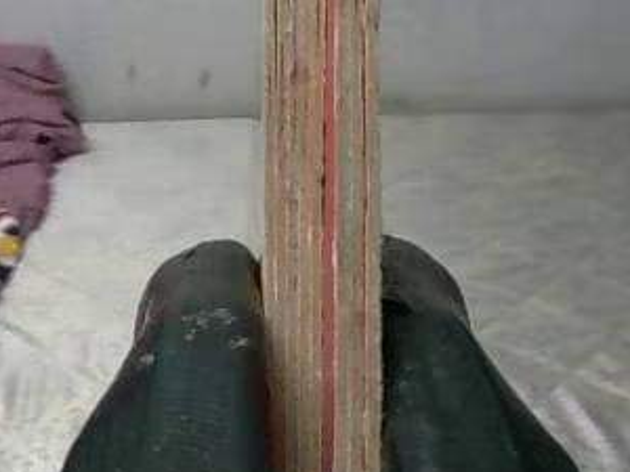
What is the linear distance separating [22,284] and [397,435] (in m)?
0.885

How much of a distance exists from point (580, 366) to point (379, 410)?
0.753 meters

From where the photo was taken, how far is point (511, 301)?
871 millimetres

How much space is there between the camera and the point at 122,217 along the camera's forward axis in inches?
40.86

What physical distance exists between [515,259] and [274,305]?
0.904 metres

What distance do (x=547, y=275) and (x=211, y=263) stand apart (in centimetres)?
87.1

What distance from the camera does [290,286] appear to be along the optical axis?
2.72 inches

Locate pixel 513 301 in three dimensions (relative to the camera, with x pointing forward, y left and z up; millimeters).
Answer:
(871, -196, -65)

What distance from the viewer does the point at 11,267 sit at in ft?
3.003

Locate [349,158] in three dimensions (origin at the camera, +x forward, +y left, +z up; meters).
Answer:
(0.068, -0.003, 0.006)

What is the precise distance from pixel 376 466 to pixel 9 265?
916 mm

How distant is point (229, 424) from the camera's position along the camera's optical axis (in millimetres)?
61

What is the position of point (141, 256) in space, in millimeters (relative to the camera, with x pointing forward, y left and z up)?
(944, 195, -24)

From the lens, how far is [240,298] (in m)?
0.075

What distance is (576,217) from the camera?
105.0cm

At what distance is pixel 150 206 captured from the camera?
1064 mm

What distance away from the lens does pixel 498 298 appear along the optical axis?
2.870ft
